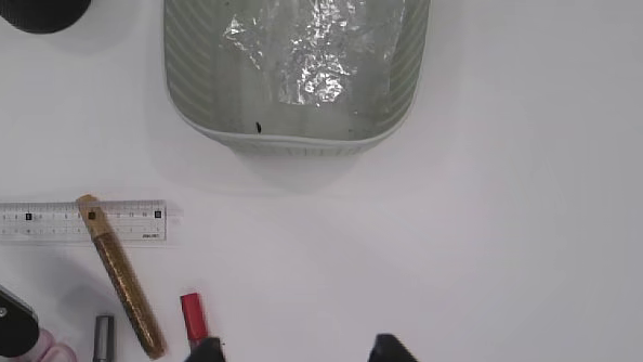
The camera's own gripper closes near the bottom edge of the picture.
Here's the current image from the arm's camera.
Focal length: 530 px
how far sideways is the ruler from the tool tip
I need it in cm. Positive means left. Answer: 17.1
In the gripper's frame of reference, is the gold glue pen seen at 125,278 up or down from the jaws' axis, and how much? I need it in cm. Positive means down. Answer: 11.1
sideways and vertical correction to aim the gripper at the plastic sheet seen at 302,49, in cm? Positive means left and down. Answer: (-1.2, -3.9)
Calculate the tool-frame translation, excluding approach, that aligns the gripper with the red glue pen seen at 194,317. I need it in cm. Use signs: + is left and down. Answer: (6.8, 13.5)
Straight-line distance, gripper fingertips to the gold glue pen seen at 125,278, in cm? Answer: 29.1
